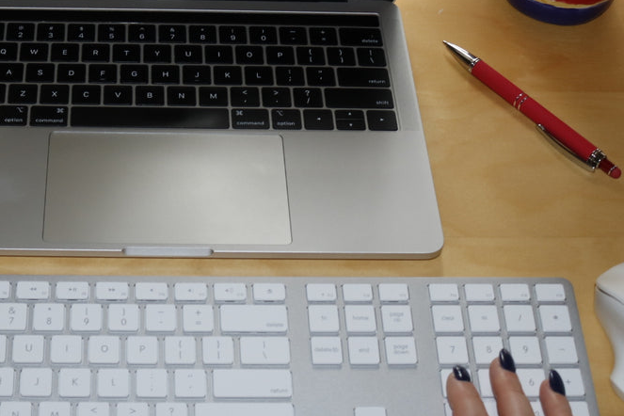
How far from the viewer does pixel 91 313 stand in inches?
29.3

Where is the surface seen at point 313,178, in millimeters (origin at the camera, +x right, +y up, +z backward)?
(1, 24, -849)

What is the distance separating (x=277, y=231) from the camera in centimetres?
82

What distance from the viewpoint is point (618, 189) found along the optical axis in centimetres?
91

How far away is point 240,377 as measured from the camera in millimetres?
731

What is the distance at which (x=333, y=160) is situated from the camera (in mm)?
860

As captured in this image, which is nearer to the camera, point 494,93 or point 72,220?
point 72,220

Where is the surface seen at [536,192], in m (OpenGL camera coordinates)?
(0.18, 0.01, -0.89)

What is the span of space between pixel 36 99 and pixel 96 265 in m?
0.16

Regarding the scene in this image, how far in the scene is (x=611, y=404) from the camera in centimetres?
78

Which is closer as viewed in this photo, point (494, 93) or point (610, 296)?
point (610, 296)

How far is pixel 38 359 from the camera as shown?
28.1 inches

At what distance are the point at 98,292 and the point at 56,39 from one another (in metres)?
0.26

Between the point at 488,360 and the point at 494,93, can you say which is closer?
the point at 488,360

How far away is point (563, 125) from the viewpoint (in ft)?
3.02

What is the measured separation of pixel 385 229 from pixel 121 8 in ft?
1.01

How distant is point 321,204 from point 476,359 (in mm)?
166

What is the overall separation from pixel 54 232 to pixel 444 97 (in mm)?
366

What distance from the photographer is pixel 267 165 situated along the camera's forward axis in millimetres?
852

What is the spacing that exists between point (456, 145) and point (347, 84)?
0.10m

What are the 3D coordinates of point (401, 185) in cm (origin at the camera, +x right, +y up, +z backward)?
(7, 2, -86)
